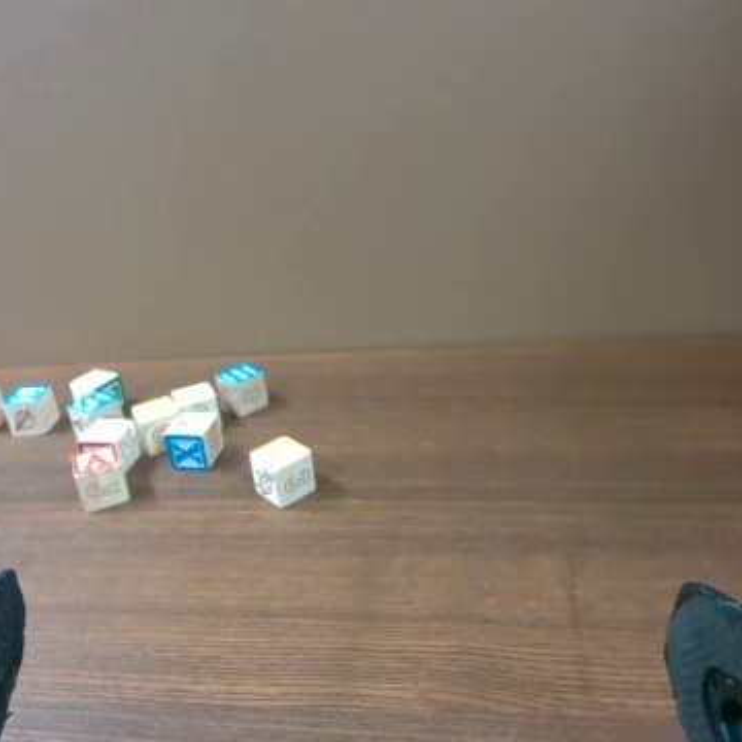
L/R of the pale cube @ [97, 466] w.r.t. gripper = Left.
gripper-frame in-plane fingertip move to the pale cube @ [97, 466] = 0.164 metres to the left / 0.168 metres down.
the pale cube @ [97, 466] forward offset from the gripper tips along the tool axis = 0.297 metres.
